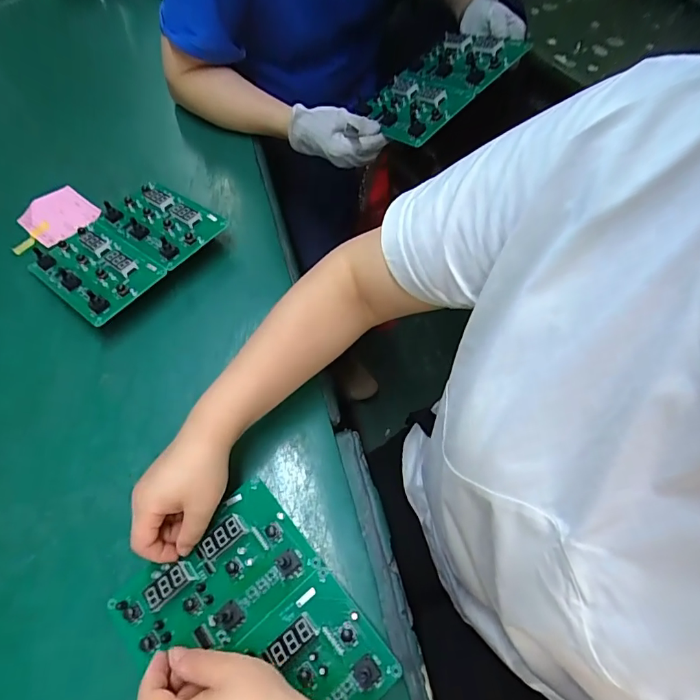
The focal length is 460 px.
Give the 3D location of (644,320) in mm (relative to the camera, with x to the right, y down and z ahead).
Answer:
(145, -14, 227)

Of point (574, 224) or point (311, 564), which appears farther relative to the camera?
point (311, 564)

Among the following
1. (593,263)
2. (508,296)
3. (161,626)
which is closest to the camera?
(593,263)

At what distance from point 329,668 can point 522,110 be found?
1033 mm

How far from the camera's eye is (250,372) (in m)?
0.408

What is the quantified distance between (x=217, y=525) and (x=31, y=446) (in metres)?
0.229

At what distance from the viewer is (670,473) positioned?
213 millimetres

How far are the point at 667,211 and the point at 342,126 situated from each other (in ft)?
1.667

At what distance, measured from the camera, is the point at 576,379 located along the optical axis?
0.818 ft

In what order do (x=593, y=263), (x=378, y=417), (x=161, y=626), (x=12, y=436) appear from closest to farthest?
(x=593, y=263)
(x=161, y=626)
(x=12, y=436)
(x=378, y=417)

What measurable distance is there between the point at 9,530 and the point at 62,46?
995 mm

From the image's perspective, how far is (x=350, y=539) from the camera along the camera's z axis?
439 mm

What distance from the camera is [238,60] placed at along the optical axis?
71.5 centimetres

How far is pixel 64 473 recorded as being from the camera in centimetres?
46.1

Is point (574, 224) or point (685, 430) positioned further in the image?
point (574, 224)

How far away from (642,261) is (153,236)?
21.10 inches

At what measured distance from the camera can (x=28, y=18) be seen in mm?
927

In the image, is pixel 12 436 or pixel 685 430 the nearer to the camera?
pixel 685 430

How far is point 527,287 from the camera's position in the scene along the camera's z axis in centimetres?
27.3

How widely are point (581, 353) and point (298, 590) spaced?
299 millimetres

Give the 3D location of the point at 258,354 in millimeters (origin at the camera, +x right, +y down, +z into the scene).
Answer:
(-81, 4, 410)

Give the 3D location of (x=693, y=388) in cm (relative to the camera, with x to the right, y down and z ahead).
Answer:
(15.3, 1.7, 20.6)

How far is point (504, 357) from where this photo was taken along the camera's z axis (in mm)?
292
